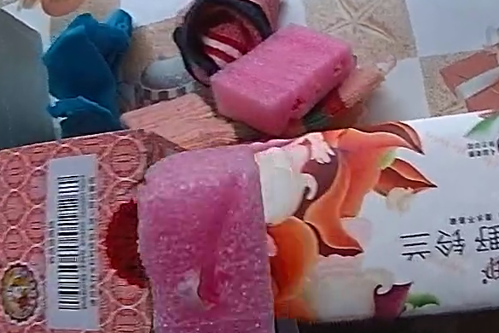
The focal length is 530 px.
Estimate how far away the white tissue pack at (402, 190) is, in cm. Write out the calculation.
True size: about 9.0 cm
Edge pixels: (394, 122), (418, 316)
Size in pixels = sqrt((418 - 394)^2 + (316 - 122)^2) = 195 px
Distance = focal length * true size / size in pixels = 530 * 9.0 / 195 = 24.5 cm
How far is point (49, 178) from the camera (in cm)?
18.8
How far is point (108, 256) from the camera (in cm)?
17.7
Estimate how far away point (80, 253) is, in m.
0.180
